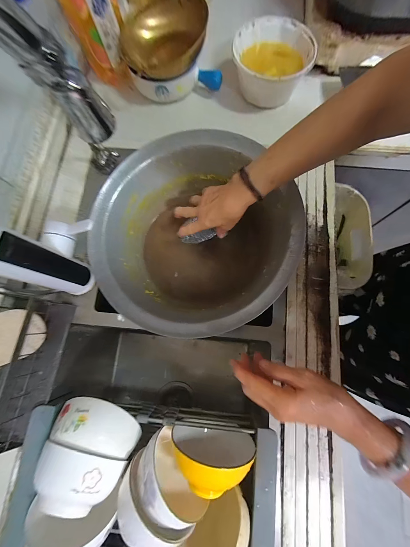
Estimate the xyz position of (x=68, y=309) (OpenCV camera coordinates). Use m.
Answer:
(-0.248, 0.068, 0.411)

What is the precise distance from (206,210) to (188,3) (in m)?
0.433

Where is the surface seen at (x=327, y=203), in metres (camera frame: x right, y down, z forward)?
(0.252, -0.142, 0.434)

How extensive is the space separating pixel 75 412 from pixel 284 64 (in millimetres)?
768

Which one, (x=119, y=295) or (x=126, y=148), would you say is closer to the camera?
(x=119, y=295)

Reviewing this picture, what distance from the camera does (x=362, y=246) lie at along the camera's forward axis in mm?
520

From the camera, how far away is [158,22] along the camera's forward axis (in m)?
0.476

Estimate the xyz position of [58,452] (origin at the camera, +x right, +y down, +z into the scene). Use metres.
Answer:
(-0.203, 0.251, 0.308)

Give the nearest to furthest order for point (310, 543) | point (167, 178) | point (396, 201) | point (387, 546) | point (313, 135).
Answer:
point (313, 135) < point (310, 543) < point (167, 178) < point (396, 201) < point (387, 546)

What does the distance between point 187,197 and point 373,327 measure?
481 millimetres

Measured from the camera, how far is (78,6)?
1.372 feet

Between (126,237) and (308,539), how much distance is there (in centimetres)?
59.8

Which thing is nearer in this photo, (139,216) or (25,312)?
(25,312)

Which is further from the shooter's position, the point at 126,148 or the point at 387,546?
the point at 387,546

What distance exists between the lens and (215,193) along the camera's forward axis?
1.242 feet

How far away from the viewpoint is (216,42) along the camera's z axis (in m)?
0.599

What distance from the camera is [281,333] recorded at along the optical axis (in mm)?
385

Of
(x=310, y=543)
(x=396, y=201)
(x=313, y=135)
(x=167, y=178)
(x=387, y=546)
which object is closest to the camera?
(x=313, y=135)

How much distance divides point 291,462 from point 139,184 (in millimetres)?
574

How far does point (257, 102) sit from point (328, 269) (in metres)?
0.399

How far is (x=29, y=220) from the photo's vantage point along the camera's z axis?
44.0 cm

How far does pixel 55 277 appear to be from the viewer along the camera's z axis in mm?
338

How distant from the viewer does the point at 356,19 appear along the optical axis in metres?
0.444
